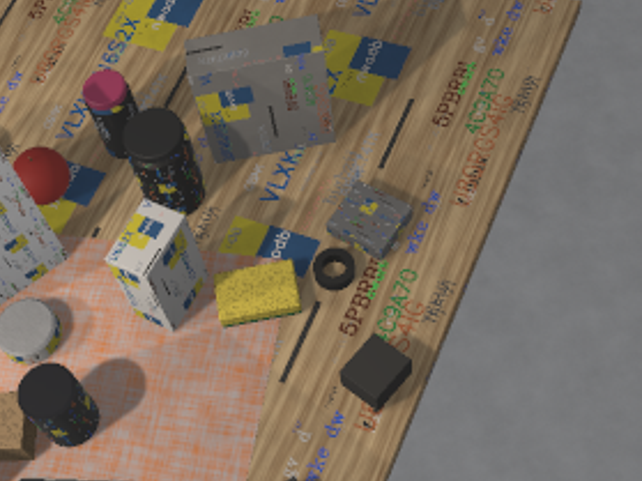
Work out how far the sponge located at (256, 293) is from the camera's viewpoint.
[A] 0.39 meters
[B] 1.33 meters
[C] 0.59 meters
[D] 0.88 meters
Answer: [B]
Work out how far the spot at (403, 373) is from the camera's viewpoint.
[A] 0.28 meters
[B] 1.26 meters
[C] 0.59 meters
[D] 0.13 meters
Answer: [B]
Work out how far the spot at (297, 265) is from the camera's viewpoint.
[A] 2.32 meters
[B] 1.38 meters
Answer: [B]
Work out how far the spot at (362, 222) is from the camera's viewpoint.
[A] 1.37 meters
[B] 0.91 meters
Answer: [A]
